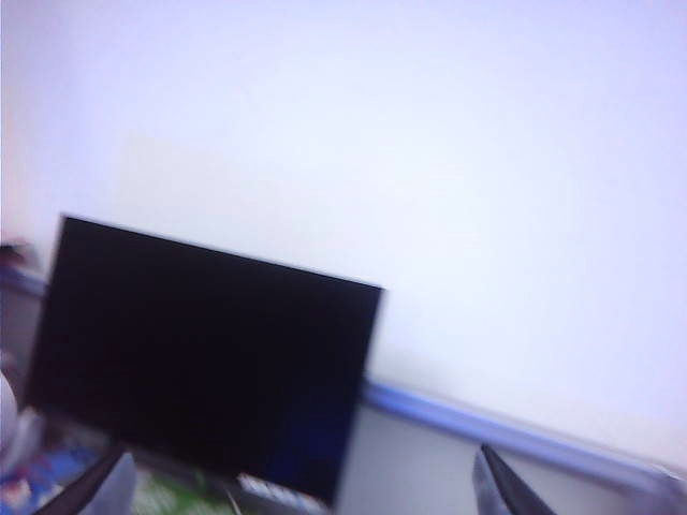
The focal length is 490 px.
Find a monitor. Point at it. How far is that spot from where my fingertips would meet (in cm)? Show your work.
Where the fingertips would meet: at (304, 445), depth ≈ 9.6 cm
Monitor: at (205, 355), depth ≈ 70.8 cm
Ahead = object depth - fingertip depth = 70.8 - 9.6 = 61.2 cm
Right of the fingertips ≈ -20.0 cm
Down from the fingertips ≈ 10.7 cm
Distance = sqrt(ahead^2 + right^2 + down^2) = sqrt(61.2^2 + (-20.0)^2 + 10.7^2) = 65.3 cm
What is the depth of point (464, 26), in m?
0.701
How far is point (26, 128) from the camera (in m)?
0.940
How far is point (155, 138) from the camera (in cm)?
85.8
